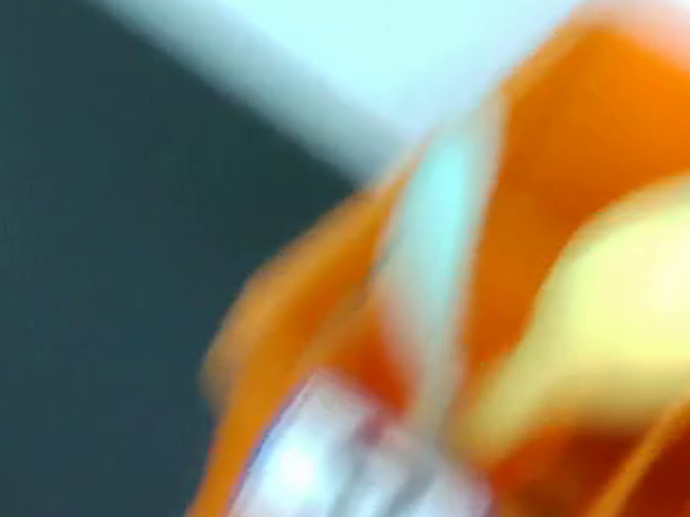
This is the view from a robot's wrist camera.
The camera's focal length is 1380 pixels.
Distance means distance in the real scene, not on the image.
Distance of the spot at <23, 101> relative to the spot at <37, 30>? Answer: 1.2 inches
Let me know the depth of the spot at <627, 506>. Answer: 15.1 inches
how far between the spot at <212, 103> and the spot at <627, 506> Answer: 6.6 inches
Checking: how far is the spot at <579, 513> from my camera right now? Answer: 14.9 inches
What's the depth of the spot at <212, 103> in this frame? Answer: 16.7 inches
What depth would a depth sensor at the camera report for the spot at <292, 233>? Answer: 15.9 inches
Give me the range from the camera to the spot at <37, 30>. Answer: 16.8 inches
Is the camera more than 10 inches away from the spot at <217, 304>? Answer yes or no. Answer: Yes
